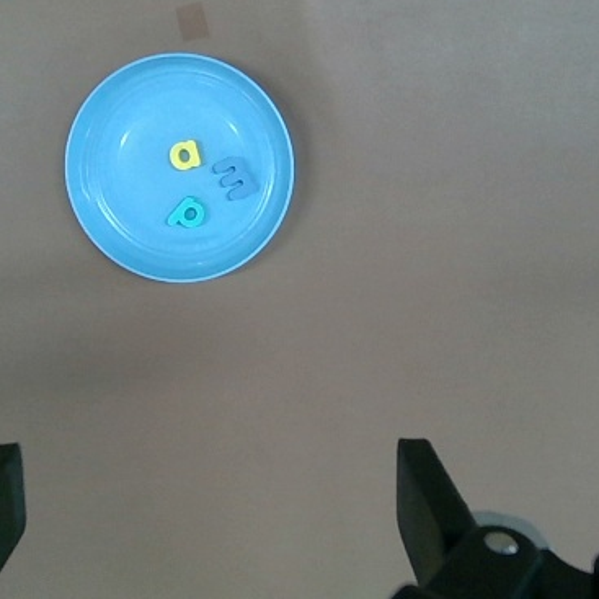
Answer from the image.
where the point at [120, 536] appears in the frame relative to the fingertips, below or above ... Below
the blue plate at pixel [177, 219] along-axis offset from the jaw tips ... 40.6 cm
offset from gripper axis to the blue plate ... Left 5.8 cm and up 2.2 cm
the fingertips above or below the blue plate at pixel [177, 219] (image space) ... Below
